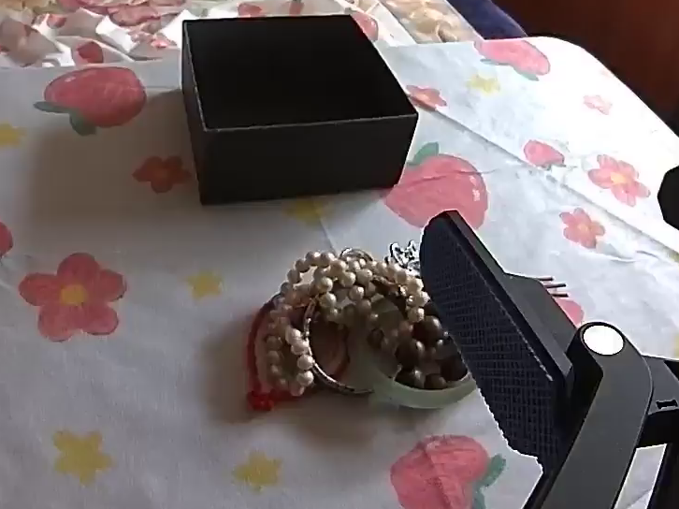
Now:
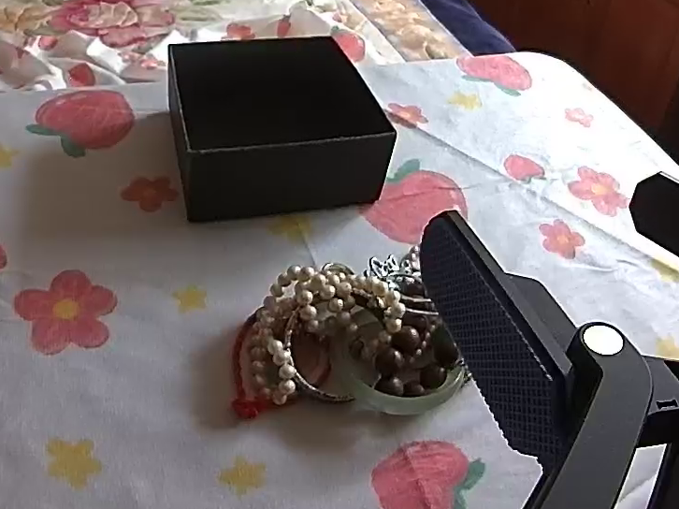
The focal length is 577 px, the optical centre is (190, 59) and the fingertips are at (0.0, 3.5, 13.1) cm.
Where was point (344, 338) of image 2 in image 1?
[363, 327]
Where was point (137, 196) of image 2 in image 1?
[149, 176]
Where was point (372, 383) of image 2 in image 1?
[392, 374]
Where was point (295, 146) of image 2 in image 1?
[312, 126]
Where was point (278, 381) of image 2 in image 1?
[295, 372]
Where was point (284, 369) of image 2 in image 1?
[302, 359]
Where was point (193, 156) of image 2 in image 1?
[208, 135]
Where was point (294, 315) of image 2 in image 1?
[312, 303]
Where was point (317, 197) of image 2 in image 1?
[335, 180]
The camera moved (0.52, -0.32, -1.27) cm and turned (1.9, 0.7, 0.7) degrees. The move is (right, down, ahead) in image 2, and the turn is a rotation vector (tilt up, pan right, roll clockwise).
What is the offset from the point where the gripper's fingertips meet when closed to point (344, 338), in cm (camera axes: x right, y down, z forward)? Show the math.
Match in image 1: (363, 327)
Lens distortion: too large to triangulate
Depth ~ 24.8 cm
Right of the camera ~ 7.4 cm
Down from the camera ~ 13.4 cm
Offset = (right, down, depth) - fingertips = (7.4, 13.4, 24.8) - (0.0, 3.5, 13.1) = (7.4, 9.9, 11.7) cm
Between the fingers? no
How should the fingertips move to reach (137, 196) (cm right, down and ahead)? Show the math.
Match in image 1: (149, 176)
Lens distortion: small
Without the rotation = (149, 176) rotated by (-1.9, -0.7, -0.7) degrees = (143, 197)
Shift in x = 143 - 137 = 6 px, too small to triangulate
Depth ~ 36.2 cm
Right of the camera ~ -3.4 cm
Down from the camera ~ 8.8 cm
Offset = (right, down, depth) - fingertips = (-3.4, 8.8, 36.2) - (0.0, 3.5, 13.1) = (-3.4, 5.3, 23.1) cm
Between the fingers? no
